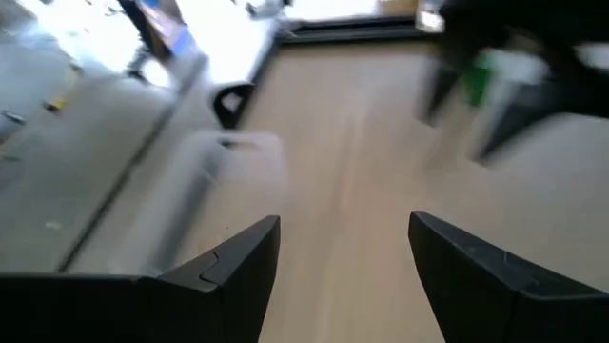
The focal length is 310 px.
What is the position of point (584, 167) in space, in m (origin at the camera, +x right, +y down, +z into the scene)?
(0.317, -0.008, 0.348)

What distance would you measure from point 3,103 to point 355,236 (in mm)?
3594

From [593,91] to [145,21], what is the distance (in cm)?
286.4

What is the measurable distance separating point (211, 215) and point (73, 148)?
2.196 metres

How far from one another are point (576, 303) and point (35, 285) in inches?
2.86

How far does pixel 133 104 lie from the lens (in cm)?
221.9

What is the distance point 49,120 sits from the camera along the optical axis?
2.337m

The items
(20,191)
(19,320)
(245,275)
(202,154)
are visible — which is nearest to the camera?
(19,320)

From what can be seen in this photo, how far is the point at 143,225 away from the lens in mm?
344

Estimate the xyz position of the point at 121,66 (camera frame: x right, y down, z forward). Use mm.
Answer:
(-1602, -931, 2625)

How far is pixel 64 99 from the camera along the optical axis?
248.3 cm

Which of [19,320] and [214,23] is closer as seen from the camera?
[19,320]

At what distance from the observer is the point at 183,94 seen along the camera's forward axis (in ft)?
7.089

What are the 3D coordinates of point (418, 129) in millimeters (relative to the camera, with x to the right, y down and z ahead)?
(157, -64, 434)

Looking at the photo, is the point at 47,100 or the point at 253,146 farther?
the point at 47,100

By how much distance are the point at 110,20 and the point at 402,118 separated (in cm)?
397.4

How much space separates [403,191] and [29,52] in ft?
14.117

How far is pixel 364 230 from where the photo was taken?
14.22 inches

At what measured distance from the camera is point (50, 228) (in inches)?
64.79

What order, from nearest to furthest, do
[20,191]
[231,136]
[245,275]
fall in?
[245,275] < [231,136] < [20,191]

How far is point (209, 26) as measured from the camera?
2.726 m

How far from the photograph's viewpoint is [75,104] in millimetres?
2405

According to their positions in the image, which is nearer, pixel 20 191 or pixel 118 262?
pixel 118 262
